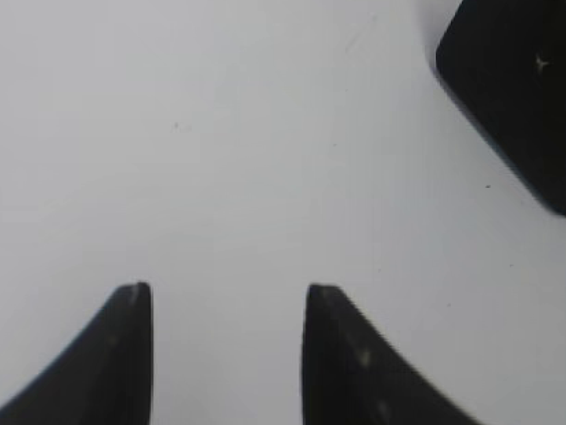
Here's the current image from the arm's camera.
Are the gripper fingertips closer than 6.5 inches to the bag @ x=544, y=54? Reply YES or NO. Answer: NO
